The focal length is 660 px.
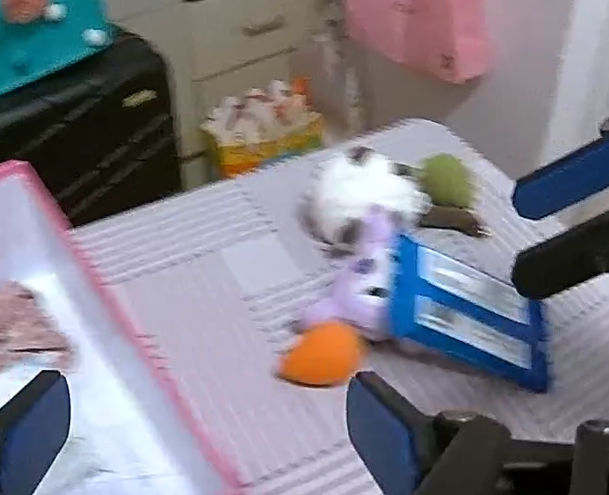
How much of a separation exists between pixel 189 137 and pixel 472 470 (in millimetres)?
1415

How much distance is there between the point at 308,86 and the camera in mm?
1457

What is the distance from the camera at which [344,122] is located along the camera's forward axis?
145.8 centimetres

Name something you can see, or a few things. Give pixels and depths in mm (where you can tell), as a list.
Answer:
- purple plush (345, 286): 451 mm
- blue packet (470, 313): 433 mm
- pink box (87, 329)
- white plush (355, 198): 485 mm

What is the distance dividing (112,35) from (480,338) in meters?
0.895

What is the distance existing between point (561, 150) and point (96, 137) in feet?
2.587

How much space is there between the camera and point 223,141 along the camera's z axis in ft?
4.630

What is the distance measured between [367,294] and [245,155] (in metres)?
1.009

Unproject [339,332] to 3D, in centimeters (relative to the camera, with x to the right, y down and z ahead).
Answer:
(2.3, 5.4, 41.8)

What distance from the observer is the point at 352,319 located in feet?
1.453

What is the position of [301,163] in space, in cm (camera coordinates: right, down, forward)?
(-0.2, -7.7, 60.7)

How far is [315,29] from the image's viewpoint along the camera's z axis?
143.1cm

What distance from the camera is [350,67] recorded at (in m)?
1.405

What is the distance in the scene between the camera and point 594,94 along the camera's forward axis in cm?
100.8

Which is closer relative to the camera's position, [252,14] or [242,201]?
[242,201]

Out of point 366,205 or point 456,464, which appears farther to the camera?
point 366,205

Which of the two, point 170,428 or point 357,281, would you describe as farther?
point 357,281

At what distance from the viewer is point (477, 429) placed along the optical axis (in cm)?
10.3
